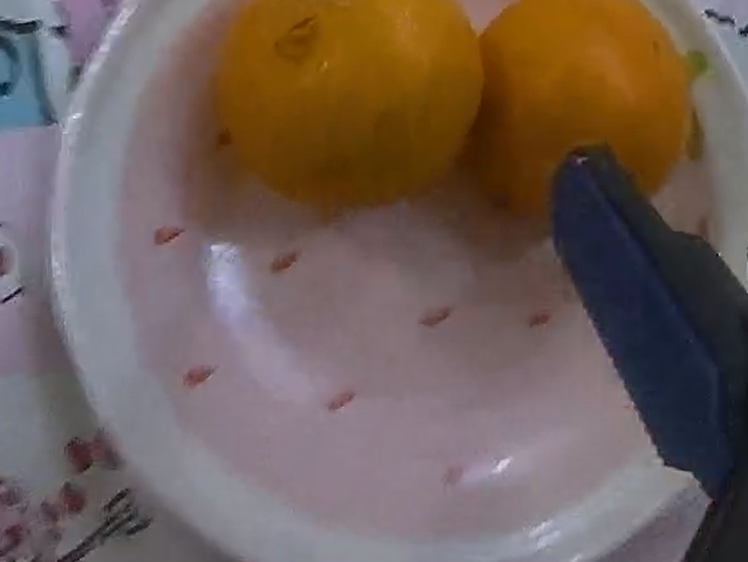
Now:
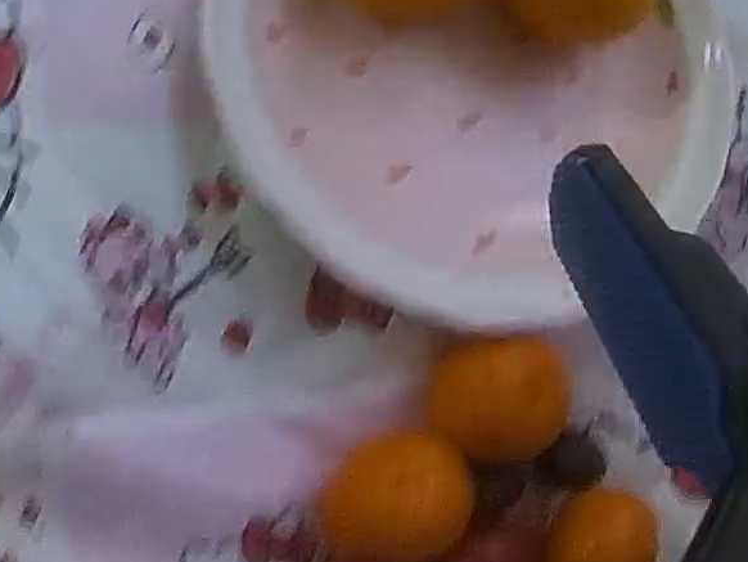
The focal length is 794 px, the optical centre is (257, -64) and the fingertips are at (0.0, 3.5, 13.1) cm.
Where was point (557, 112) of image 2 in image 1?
[552, 290]
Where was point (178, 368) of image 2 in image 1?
out of view
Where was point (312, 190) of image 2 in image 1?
[219, 454]
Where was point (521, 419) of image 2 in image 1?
out of view
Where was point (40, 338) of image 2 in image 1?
out of view
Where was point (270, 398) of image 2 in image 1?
out of view
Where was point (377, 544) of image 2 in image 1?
out of view
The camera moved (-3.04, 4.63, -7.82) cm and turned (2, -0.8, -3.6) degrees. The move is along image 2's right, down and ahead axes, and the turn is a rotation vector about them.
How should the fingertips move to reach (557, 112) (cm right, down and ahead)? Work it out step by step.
Same point in image 1: (552, 290)
Lens distortion: too large to triangulate
Depth ≈ 26.8 cm
Right of the camera ≈ 10.8 cm
Down from the camera ≈ 6.4 cm
From the fingertips = (right, down, depth) - fingertips = (10.8, 6.4, 26.8) - (0.0, 3.5, 13.1) = (10.8, 2.9, 13.7) cm
Between the fingers? no
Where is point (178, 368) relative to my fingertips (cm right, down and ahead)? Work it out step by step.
Same point in image 1: out of view, so can't triangulate
Depth ≈ 20.4 cm
Right of the camera ≈ -2.3 cm
Down from the camera ≈ 12.5 cm
From the fingertips = (right, down, depth) - fingertips = (-2.3, 12.5, 20.4) - (0.0, 3.5, 13.1) = (-2.3, 9.0, 7.3) cm
Between the fingers? no
